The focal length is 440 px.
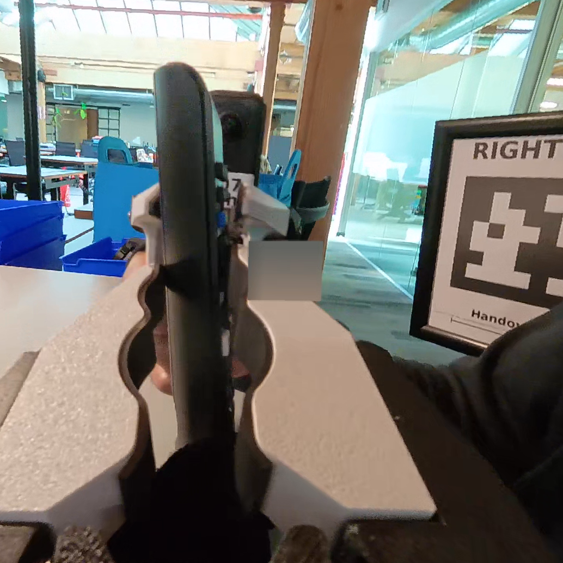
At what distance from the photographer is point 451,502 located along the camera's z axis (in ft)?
0.225

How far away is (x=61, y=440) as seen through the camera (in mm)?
66

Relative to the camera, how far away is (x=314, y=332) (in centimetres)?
10.0

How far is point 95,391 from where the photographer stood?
7.7 centimetres

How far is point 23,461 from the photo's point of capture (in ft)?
0.202

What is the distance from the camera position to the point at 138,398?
7.9cm

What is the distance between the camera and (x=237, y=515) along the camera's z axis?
0.120 meters

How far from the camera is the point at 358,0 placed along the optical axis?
1.609m
